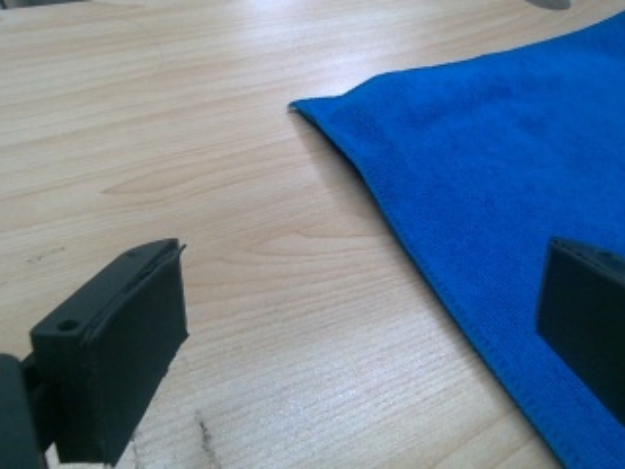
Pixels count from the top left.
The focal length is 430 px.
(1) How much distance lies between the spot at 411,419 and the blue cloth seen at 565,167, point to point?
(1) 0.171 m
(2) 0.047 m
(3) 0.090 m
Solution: 1
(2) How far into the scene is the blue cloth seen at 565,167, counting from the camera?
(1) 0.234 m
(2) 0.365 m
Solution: 1
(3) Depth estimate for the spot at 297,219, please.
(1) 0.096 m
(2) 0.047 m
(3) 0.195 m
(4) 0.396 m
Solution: 3
